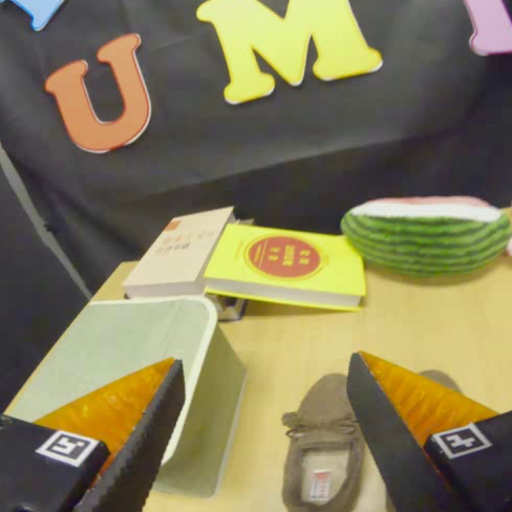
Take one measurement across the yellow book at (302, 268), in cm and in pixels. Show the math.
True size ≈ 26.9 cm
Edges: (211, 257), (364, 276)
Apparent size = √((364 - 211)² + (276 - 257)²) = 154 px
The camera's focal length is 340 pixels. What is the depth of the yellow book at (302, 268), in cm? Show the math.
Distance from the camera = focal length · true size / apparent size = 340 · 26.9 / 154 = 59.4 cm
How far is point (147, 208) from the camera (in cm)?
89.9
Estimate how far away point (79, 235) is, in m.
0.999
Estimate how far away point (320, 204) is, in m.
0.811
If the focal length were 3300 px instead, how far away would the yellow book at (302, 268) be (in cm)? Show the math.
Distance from the camera = focal length · true size / apparent size = 3300 · 26.9 / 154 = 576.4 cm
